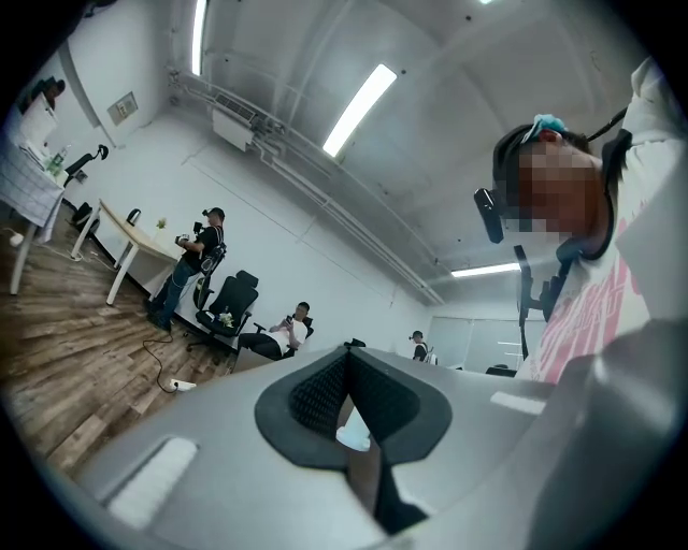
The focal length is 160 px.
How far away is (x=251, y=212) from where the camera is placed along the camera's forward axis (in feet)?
7.855

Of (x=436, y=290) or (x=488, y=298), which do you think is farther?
(x=436, y=290)

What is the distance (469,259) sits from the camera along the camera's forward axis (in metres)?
3.455

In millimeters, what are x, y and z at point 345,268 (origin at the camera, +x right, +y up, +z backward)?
(-20, 13, -3161)

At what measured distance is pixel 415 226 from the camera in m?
3.501

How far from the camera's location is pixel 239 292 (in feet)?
6.624

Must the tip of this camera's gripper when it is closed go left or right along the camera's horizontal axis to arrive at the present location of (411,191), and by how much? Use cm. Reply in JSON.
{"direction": "right", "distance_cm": 122.2}

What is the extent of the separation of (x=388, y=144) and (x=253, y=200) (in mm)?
2423

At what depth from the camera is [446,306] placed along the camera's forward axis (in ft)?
12.442

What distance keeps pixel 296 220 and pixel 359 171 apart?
1.542 metres

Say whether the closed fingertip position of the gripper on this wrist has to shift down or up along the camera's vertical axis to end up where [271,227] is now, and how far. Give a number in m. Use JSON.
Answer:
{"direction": "up", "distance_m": 0.754}

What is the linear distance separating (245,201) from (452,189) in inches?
139.64

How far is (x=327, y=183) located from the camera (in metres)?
3.033

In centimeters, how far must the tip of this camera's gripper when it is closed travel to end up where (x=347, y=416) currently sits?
62.9

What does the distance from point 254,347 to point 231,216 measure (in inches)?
79.98

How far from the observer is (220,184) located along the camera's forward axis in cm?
215.9

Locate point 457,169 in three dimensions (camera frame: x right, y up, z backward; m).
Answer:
(1.747, 1.574, -2.020)

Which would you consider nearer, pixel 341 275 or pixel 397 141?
pixel 397 141

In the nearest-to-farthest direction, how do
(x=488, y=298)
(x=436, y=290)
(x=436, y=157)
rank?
(x=436, y=157) < (x=488, y=298) < (x=436, y=290)

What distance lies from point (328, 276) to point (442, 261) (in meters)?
3.125

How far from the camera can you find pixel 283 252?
8.511 ft

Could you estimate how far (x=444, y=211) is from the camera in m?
2.795

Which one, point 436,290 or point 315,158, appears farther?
point 436,290

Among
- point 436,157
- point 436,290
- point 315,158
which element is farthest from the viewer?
point 436,290

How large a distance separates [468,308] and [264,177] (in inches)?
204.32

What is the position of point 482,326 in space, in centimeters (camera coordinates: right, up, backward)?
(293.2, -124.8, -279.2)

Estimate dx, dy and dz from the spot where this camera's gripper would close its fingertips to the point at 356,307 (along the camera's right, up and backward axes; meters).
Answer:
(0.185, -0.723, -3.030)
